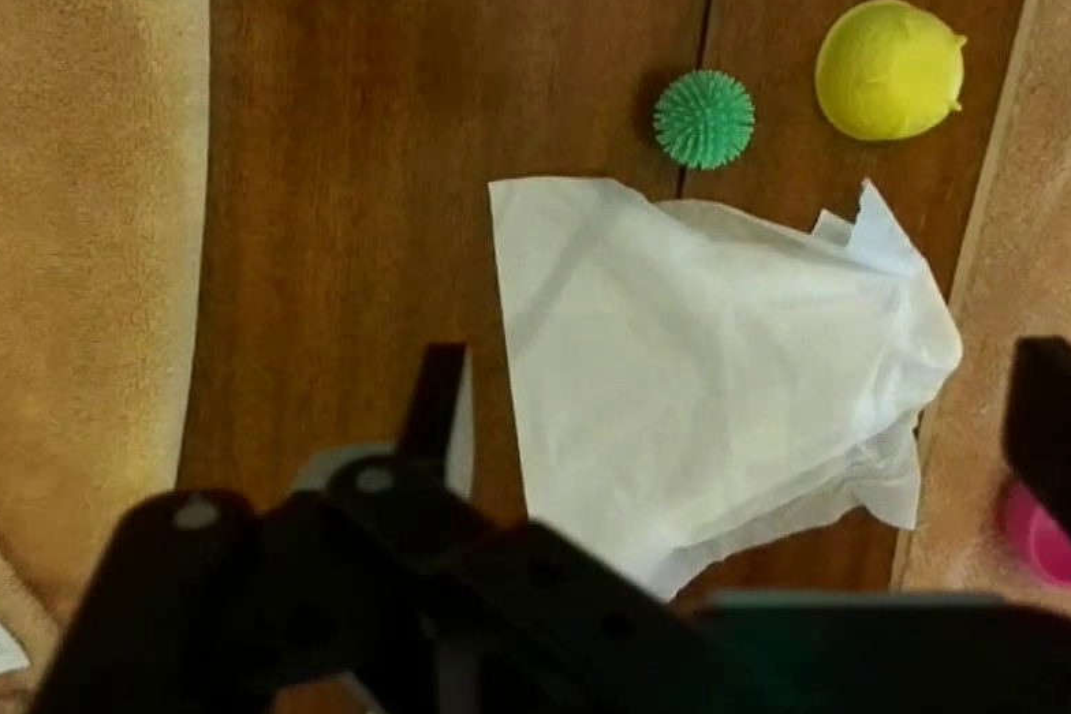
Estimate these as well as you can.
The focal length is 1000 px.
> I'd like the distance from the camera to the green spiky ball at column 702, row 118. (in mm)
roughly 387 millimetres
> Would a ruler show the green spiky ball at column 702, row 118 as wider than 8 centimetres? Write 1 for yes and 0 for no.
0
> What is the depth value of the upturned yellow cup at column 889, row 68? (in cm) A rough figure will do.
roughly 40 centimetres
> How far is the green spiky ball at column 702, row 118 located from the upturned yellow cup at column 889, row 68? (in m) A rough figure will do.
roughly 0.08 metres
